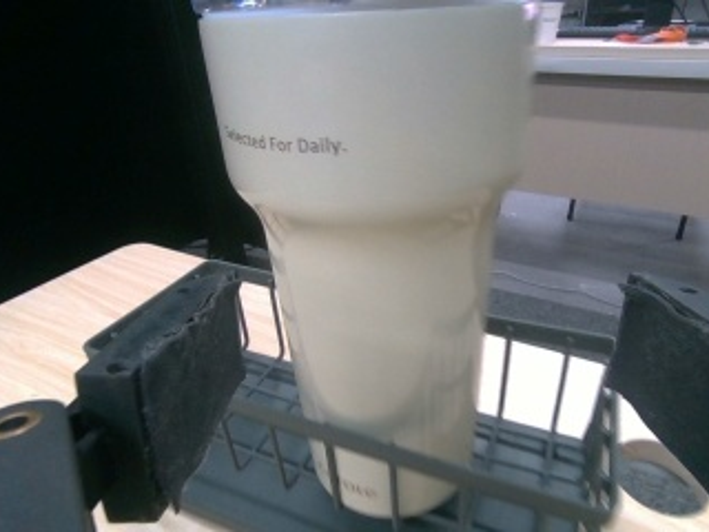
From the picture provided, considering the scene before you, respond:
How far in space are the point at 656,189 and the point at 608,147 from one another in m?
0.177

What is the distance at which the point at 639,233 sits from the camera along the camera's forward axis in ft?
6.141

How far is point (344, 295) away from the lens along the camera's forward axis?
0.153m

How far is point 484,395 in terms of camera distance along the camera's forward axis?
326 millimetres

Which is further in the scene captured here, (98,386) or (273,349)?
(273,349)

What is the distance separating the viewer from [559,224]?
199.5 cm

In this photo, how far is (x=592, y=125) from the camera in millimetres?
1291

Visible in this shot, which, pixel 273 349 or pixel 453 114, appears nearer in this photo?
pixel 453 114

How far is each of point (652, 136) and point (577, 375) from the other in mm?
1163

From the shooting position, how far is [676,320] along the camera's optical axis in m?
0.078

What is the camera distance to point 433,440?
0.184 m

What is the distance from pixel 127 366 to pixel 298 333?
0.372ft

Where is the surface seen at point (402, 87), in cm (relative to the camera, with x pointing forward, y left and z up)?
(11.7, -1.2, 4.3)

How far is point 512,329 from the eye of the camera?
9.80 inches

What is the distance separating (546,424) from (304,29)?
280mm

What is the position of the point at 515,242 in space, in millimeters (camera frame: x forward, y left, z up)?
(1879, -640, 92)

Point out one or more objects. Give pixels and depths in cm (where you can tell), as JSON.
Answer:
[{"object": "dark wire basket", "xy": [501, 479]}, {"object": "tall cream tumbler", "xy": [379, 222], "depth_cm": 13.5}]

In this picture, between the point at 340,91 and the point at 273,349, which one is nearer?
the point at 340,91
